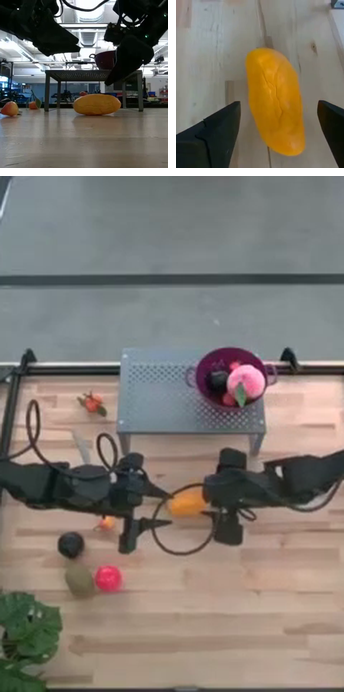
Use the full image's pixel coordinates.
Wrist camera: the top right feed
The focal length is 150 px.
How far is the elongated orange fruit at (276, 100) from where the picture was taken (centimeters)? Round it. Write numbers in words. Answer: fourteen centimetres
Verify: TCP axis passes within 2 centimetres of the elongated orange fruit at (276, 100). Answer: yes
